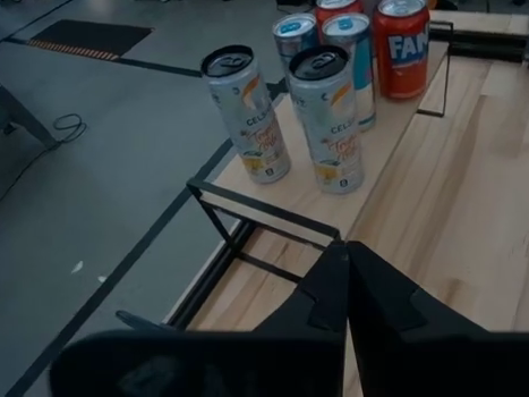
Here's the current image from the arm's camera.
> Leave the rightmost of the two items and take the other. Which one gets taken, the red can at (401, 13) or the silver can at (293, 28)?
The silver can.
> If the red can at (401, 13) were moved slightly rightward in the frame, would it get farther from the silver can at (293, 28) in the image?
Yes.
